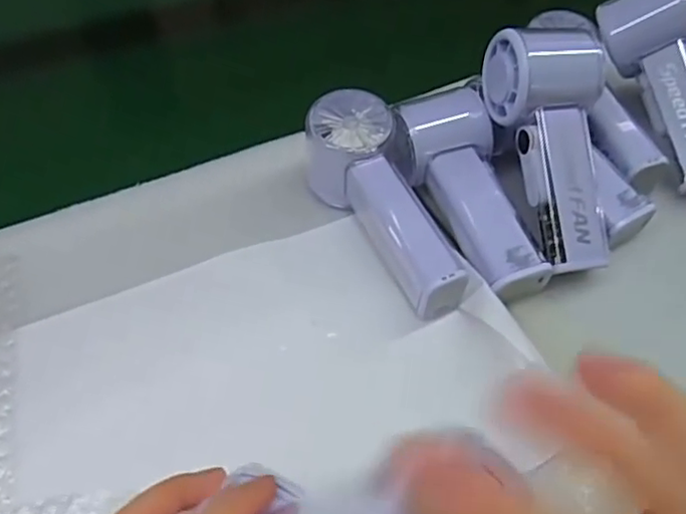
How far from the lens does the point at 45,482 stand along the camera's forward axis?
0.332 metres

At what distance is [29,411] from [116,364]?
0.048 m

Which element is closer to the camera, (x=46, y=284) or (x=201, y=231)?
(x=46, y=284)

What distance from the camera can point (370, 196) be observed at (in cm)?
40.8

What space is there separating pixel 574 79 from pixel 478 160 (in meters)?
0.075

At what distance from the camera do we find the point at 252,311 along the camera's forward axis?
1.301 feet

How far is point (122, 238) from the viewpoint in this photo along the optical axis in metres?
0.427

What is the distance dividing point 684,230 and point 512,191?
151 millimetres

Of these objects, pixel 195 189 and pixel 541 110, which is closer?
pixel 541 110

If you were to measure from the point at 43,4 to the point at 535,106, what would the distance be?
60.8cm

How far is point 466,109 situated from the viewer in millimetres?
429

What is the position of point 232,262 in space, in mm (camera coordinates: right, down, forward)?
(-68, 3, 403)

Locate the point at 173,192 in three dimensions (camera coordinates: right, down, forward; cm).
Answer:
(-11.6, -4.4, 44.8)

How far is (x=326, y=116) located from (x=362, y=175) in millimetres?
45

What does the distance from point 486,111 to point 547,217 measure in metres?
0.084

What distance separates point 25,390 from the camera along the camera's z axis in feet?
1.155

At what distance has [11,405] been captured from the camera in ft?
1.138

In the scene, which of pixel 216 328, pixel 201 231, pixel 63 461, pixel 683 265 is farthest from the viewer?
pixel 683 265

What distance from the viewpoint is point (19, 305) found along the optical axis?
0.381 m

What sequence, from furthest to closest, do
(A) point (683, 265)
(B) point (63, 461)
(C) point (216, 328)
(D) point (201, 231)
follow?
(A) point (683, 265), (D) point (201, 231), (C) point (216, 328), (B) point (63, 461)

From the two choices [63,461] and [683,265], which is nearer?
[63,461]

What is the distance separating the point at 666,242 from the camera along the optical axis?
0.473 metres

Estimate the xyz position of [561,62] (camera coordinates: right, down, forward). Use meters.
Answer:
(0.131, -0.116, 0.385)
